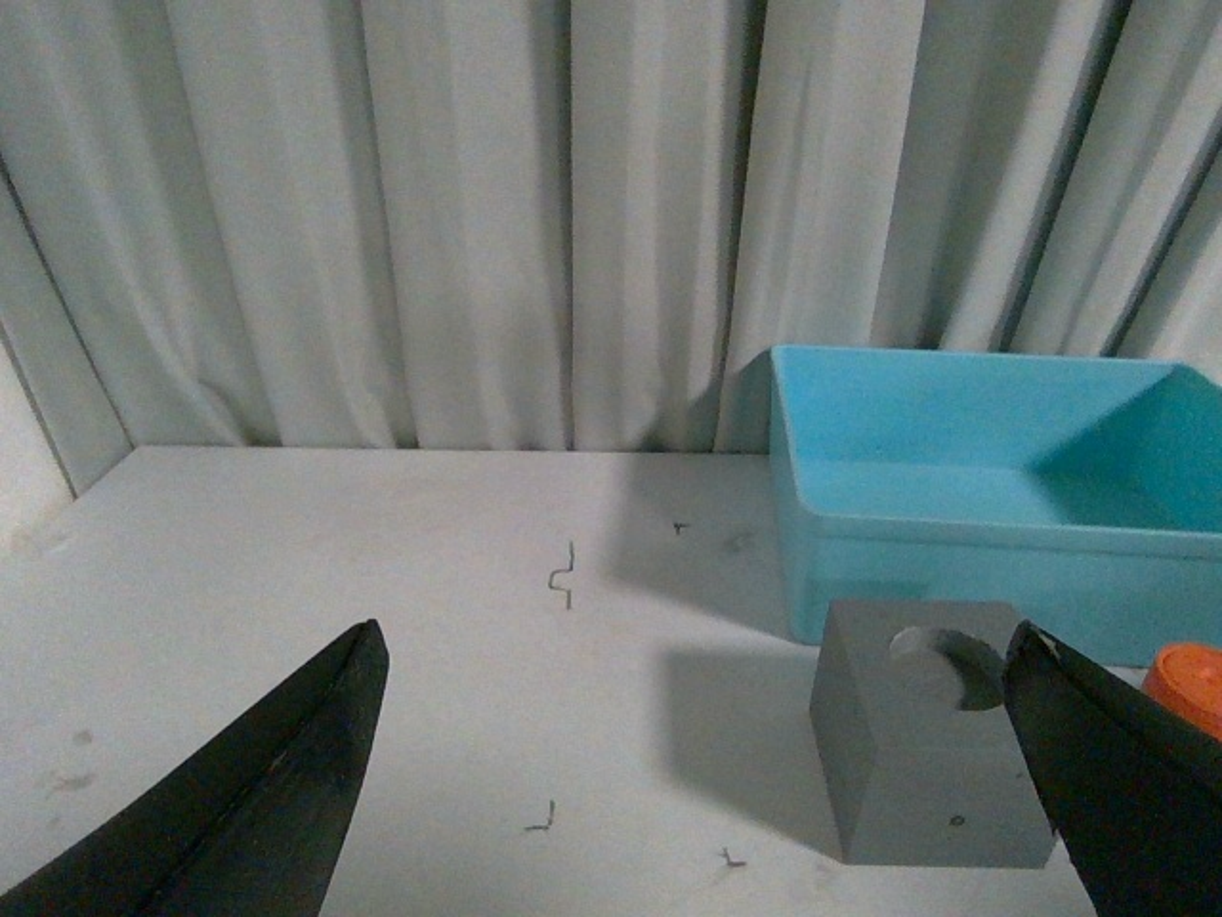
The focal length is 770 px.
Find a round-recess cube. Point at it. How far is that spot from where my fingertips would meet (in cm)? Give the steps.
Where the fingertips would meet: at (677, 630), depth ≈ 10.2 cm
Round-recess cube: at (925, 734), depth ≈ 30.6 cm
Forward = object depth - fingertip depth = 30.6 - 10.2 = 20.4 cm
Right of the fingertips ≈ 11.8 cm
Down from the fingertips ≈ 8.5 cm
Distance = sqrt(forward^2 + right^2 + down^2) = sqrt(20.4^2 + 11.8^2 + 8.5^2) = 25.1 cm
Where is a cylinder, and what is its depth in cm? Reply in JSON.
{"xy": [1186, 684], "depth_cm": 32.8}
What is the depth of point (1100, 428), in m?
0.600
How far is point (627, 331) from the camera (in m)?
0.587
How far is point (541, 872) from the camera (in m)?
0.343
